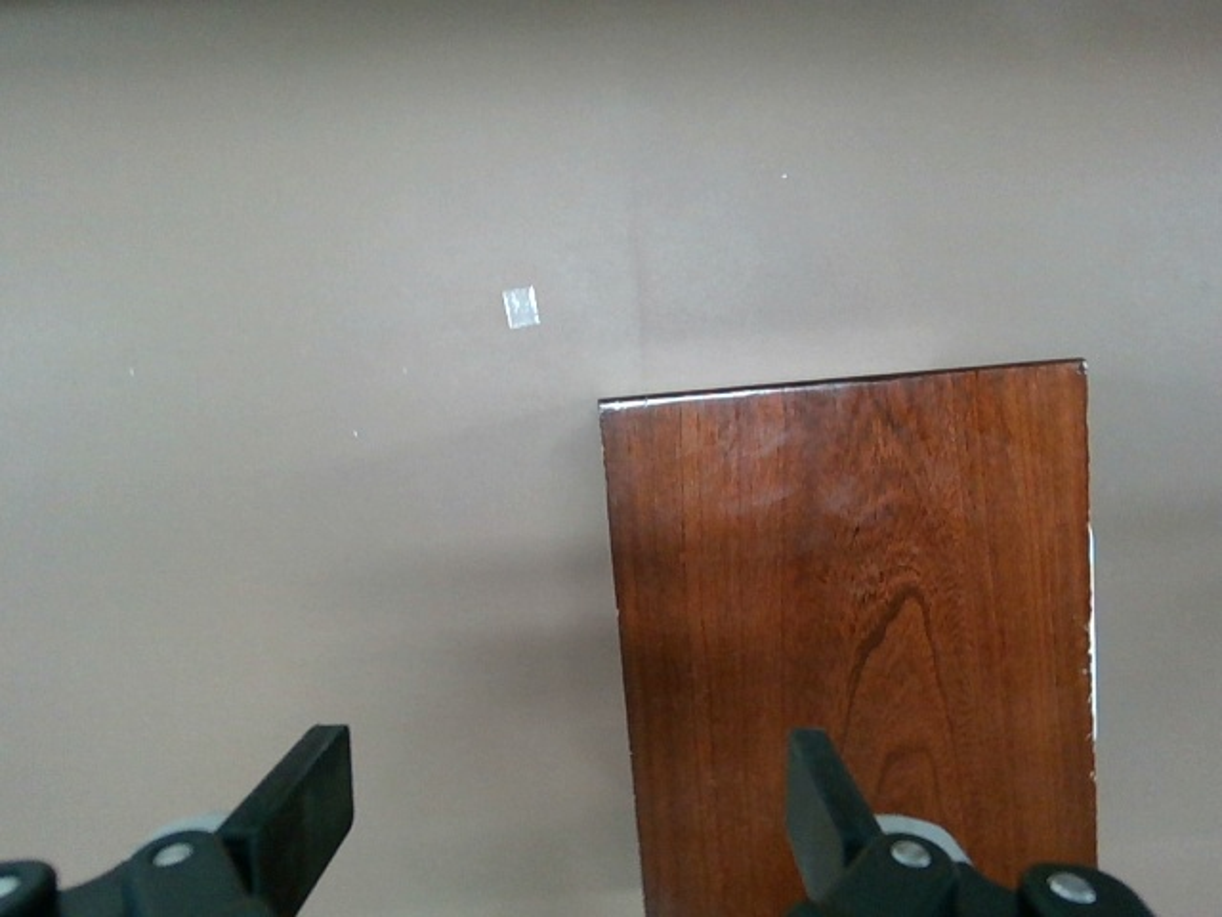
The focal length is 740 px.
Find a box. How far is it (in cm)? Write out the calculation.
Pixel: (860, 631)
Edges: (623, 662), (1091, 622)
Size in pixels = √((1091 − 623)² + (662 − 622)²) = 470 px
Actual size ≈ 25.4 cm
Distance from the camera = focal length × actual size ÷ size in pixels = 740 × 25.4 ÷ 470 = 40.0 cm
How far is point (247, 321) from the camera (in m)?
0.578
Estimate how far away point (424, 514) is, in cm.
59.5
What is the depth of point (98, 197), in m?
0.568
